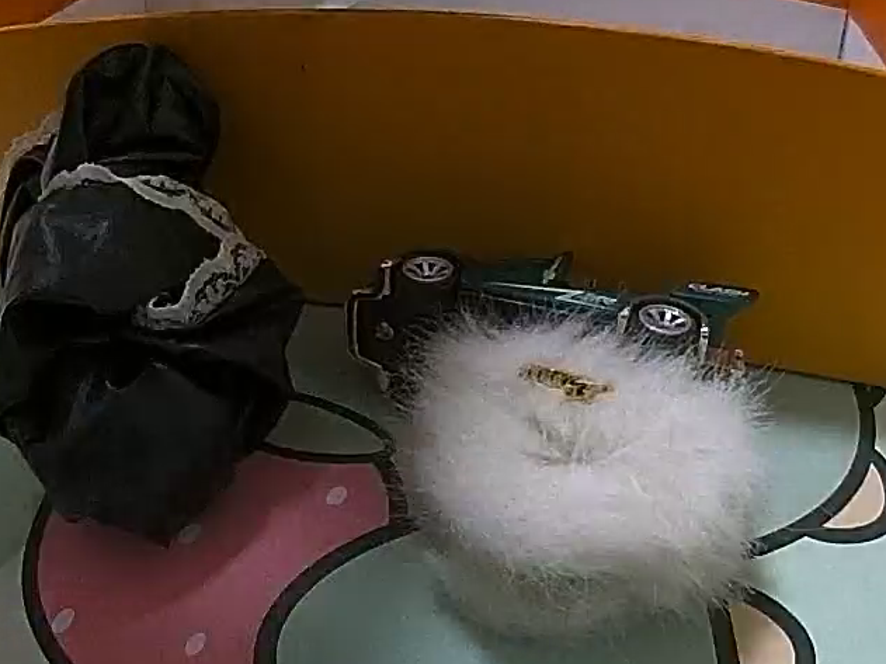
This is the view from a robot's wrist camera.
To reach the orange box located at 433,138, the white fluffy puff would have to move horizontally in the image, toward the left.
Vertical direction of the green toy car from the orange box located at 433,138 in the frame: down
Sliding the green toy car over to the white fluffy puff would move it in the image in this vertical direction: down.
